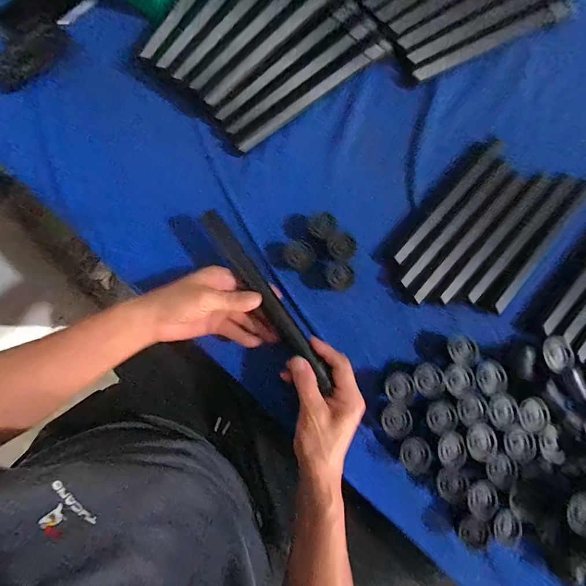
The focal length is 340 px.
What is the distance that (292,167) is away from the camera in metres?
0.449

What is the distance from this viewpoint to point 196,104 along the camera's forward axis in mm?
435

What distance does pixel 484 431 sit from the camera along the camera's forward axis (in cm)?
38.7

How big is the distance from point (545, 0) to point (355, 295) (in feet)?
1.609

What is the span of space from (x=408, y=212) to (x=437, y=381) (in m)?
0.212

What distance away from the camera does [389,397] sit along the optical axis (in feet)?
1.284

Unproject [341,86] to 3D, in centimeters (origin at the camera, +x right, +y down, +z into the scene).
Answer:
(6.5, -27.9, 45.6)

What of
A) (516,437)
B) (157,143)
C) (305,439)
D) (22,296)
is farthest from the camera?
(22,296)

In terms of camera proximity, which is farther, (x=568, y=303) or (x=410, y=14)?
(x=410, y=14)

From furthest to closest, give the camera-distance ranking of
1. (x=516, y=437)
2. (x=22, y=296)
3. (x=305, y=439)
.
1. (x=22, y=296)
2. (x=516, y=437)
3. (x=305, y=439)

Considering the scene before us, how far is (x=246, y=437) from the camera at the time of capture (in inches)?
18.65

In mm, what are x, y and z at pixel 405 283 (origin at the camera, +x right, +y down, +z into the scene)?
(141, -12, 420)

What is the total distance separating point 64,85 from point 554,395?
2.412 feet

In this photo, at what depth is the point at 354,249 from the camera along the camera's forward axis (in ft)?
1.372

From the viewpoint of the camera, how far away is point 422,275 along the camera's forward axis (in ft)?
1.383

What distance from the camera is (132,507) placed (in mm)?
266

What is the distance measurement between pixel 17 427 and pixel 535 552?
0.584m

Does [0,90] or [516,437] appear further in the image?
[0,90]

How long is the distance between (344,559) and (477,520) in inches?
6.09

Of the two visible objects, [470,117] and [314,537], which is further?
[470,117]

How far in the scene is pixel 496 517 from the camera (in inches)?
14.71

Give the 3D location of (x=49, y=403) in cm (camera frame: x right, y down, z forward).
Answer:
(-24.5, 11.1, 33.8)

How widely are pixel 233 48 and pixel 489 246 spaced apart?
414 millimetres
